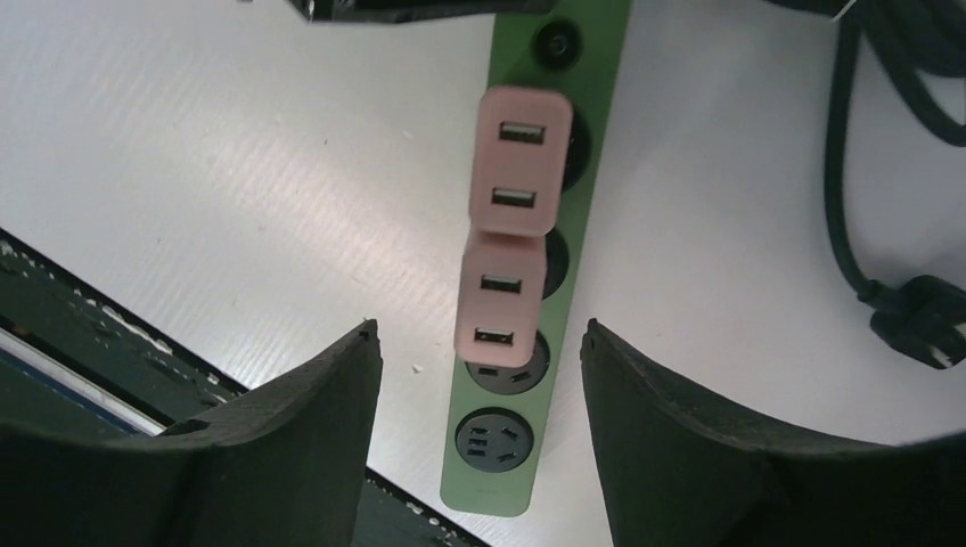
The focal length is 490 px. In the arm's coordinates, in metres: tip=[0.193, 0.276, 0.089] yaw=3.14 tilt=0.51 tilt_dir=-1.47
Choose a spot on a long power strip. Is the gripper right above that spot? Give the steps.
Long power strip: at (555, 54)
Spot straight below the gripper: (482, 322)
Gap right in the picture ≈ 0.022 m
Gap up in the picture ≈ 0.079 m
Picture right, in the arm's axes = (cos(yaw), sin(yaw)) = (cos(3.14), sin(3.14)) = (-1.000, 0.002)
Picture up, in the arm's axes = (-sin(yaw), cos(yaw)) = (-0.002, -1.000)
Move = gap right × picture right + gap up × picture up = 0.022 × (-1.000, 0.002) + 0.079 × (-0.002, -1.000) = (-0.022, -0.079) m
Goal = tip + move = (0.193, 0.276) + (-0.022, -0.079) = (0.171, 0.197) m
Distance to move = √((-0.022)² + (-0.079)²) = 0.082 m
Lined up (within 0.02 m)? 0.082 ≥ 0.02, so no
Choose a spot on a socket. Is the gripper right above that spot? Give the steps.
Socket: at (494, 433)
Spot straight below the gripper: (482, 322)
Gap right in the picture ≈ 0.002 m
Gap up in the picture ≈ -0.081 m
Picture right, in the arm's axes = (cos(yaw), sin(yaw)) = (cos(3.14), sin(3.14)) = (-1.000, 0.002)
Picture up, in the arm's axes = (-sin(yaw), cos(yaw)) = (-0.002, -1.000)
Move = gap right × picture right + gap up × picture up = 0.002 × (-1.000, 0.002) + (-0.081) × (-0.002, -1.000) = (-0.002, 0.081) m
Goal = tip + move = (0.193, 0.276) + (-0.002, 0.081) = (0.191, 0.357) m
Distance to move = √((-0.002)² + 0.081²) = 0.081 m
Lined up (within 0.02 m)? 0.081 ≥ 0.02, so no
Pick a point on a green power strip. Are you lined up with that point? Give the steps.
Green power strip: at (481, 492)
Spot straight below the gripper: (482, 322)
Gap right in the picture ≈ -0.005 m
Gap up in the picture ≈ -0.120 m
Picture right, in the arm's axes = (cos(yaw), sin(yaw)) = (cos(3.14), sin(3.14)) = (-1.000, 0.002)
Picture up, in the arm's axes = (-sin(yaw), cos(yaw)) = (-0.002, -1.000)
Move = gap right × picture right + gap up × picture up = -0.005 × (-1.000, 0.002) + (-0.120) × (-0.002, -1.000) = (0.005, 0.120) m
Goal = tip + move = (0.193, 0.276) + (0.005, 0.120) = (0.198, 0.396) m
Distance to move = √(0.005² + 0.120²) = 0.120 m
Lined up (within 0.02 m)? 0.120 ≥ 0.02, so no
